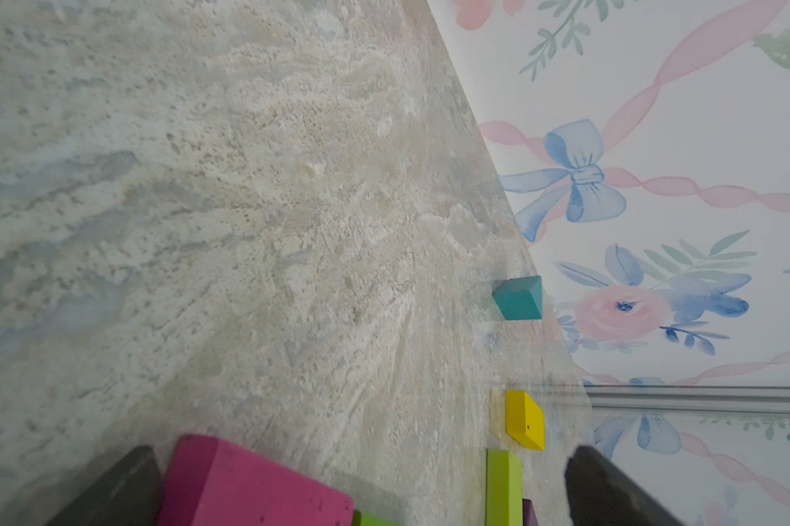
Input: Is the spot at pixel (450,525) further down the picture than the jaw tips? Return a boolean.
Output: true
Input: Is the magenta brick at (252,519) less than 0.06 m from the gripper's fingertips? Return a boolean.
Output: true
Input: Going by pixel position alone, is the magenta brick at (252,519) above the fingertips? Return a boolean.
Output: false
